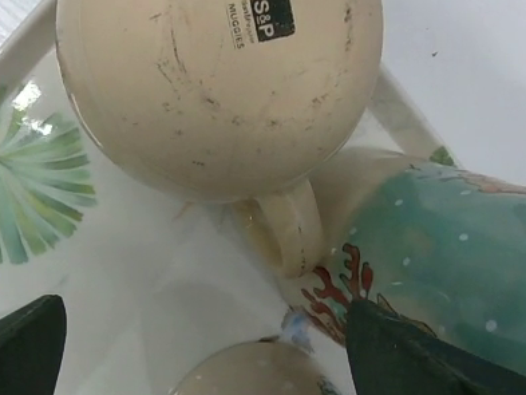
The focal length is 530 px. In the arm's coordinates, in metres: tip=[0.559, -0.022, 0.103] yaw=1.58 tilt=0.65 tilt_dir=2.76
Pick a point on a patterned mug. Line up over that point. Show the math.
Patterned mug: pixel (522, 276)
Going straight down, the gripper lands at: (152, 236)
Gap right in the image ≈ 0.072 m
Gap up in the image ≈ 0.016 m (as if seen from straight overhead; perspective puts the point's pixel below the landing spot)
Image right, in the arm's axes = (cos(yaw), sin(yaw)) = (cos(1.58), sin(1.58)) = (-0.009, 1.000)
Image up, in the arm's axes = (-sin(yaw), cos(yaw)) = (-1.000, -0.009)
Move = gap right * image right + gap up * image up = 0.072 * (-0.009, 1.000) + 0.016 * (-1.000, -0.009) = (-0.017, 0.072) m
Target = tip + move = (0.559, -0.022) + (-0.017, 0.072) = (0.542, 0.050) m
Length of the move = sqrt((-0.017)^2 + 0.072^2) = 0.074 m
Already lined up (within 0.02 m)? 0.074 >= 0.02, so no
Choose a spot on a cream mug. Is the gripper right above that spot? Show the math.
Cream mug: pixel (220, 48)
Going straight down, the gripper lands at: (152, 236)
Gap right in the image ≈ 0.003 m
Gap up in the image ≈ 0.070 m
Image right, in the arm's axes = (cos(yaw), sin(yaw)) = (cos(1.58), sin(1.58)) = (-0.009, 1.000)
Image up, in the arm's axes = (-sin(yaw), cos(yaw)) = (-1.000, -0.009)
Move = gap right * image right + gap up * image up = 0.003 * (-0.009, 1.000) + 0.070 * (-1.000, -0.009) = (-0.070, 0.002) m
Target = tip + move = (0.559, -0.022) + (-0.070, 0.002) = (0.489, -0.020) m
Length of the move = sqrt((-0.070)^2 + 0.002^2) = 0.070 m
Lined up (within 0.02 m)? 0.070 >= 0.02, so no
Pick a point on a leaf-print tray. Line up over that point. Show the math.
Leaf-print tray: pixel (6, 209)
Going straight down, the gripper lands at: (152, 236)
Gap right in the image ≈ -0.059 m
Gap up in the image ≈ 0.016 m
Image right, in the arm's axes = (cos(yaw), sin(yaw)) = (cos(1.58), sin(1.58)) = (-0.009, 1.000)
Image up, in the arm's axes = (-sin(yaw), cos(yaw)) = (-1.000, -0.009)
Move = gap right * image right + gap up * image up = -0.059 * (-0.009, 1.000) + 0.016 * (-1.000, -0.009) = (-0.015, -0.059) m
Target = tip + move = (0.559, -0.022) + (-0.015, -0.059) = (0.544, -0.081) m
Length of the move = sqrt((-0.015)^2 + (-0.059)^2) = 0.061 m
Already lined up (within 0.02 m)? 0.061 >= 0.02, so no
